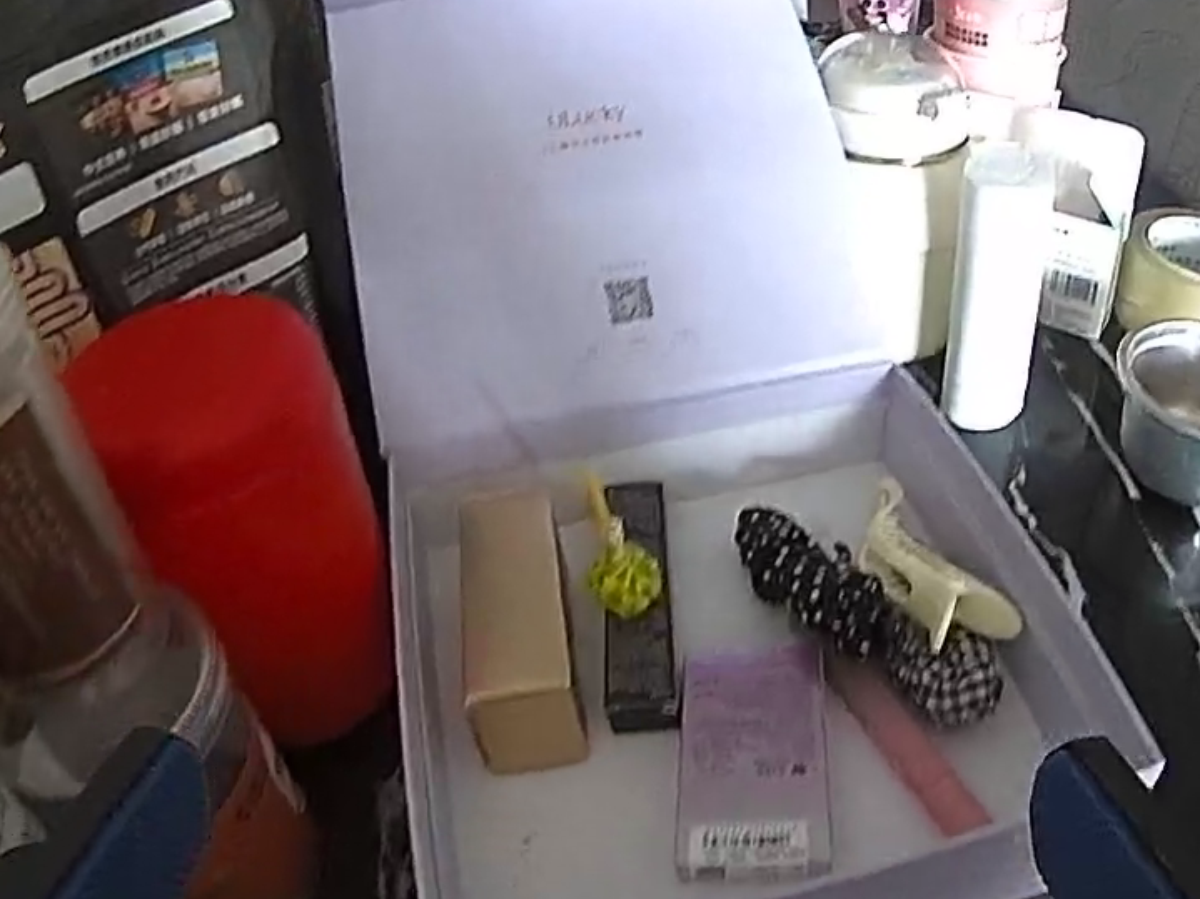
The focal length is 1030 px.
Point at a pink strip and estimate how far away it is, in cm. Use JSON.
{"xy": [908, 763], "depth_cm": 32.8}
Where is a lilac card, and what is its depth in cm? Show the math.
Position in the image: (753, 784)
Opposite edges: (680, 753), (826, 753)
Size in the image = 826 - 680 = 146 px
Physical size ≈ 5.0 cm
Distance from the camera = focal length × physical size / size in the image = 1030 × 5.0 / 146 = 35.3 cm
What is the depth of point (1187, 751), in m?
0.33
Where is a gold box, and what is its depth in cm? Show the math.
Position in the image: (519, 651)
Opposite edges: (461, 639), (567, 624)
Size in the image = √((567 - 461)² + (639 - 624)²) = 107 px
Physical size ≈ 3.7 cm
Distance from the camera = focal length × physical size / size in the image = 1030 × 3.7 / 107 = 35.6 cm
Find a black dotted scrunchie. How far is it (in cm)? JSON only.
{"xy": [825, 592], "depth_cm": 35.9}
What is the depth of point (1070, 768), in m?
0.10
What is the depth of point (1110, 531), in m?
0.42
